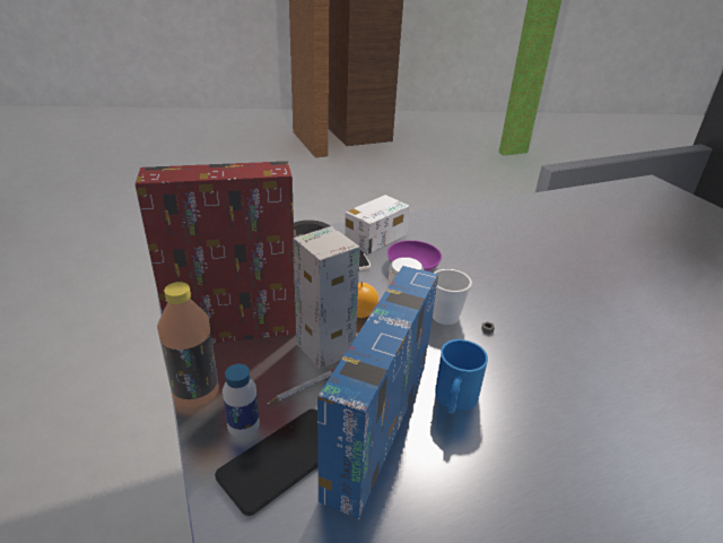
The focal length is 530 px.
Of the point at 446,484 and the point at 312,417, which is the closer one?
the point at 446,484

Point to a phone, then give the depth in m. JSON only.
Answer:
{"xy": [271, 464], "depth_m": 0.654}

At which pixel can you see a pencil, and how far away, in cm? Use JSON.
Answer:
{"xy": [302, 386], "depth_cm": 76.8}

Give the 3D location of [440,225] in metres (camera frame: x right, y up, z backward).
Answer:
(0.181, 0.106, -1.217)

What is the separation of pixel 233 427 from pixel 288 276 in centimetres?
23.6

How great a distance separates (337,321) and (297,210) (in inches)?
80.62

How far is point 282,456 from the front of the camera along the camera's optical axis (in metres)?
0.665

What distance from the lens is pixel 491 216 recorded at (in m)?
1.267

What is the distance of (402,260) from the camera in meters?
0.828

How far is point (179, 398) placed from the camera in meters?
0.731

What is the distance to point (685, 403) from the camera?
78.1 centimetres

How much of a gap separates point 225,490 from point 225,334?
10.88 inches

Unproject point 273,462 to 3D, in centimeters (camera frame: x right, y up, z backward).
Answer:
(-10.9, -23.7, -65.7)

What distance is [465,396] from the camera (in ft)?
2.413

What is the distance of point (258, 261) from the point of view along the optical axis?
2.572 feet

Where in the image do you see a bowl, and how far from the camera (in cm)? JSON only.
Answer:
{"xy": [416, 252], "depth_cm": 108.9}

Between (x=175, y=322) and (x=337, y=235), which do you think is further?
(x=337, y=235)

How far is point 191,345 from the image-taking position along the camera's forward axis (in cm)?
68.0

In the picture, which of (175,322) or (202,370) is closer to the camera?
(175,322)

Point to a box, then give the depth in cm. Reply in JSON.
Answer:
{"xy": [373, 390], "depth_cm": 53.3}

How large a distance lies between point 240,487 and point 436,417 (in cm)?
27.8
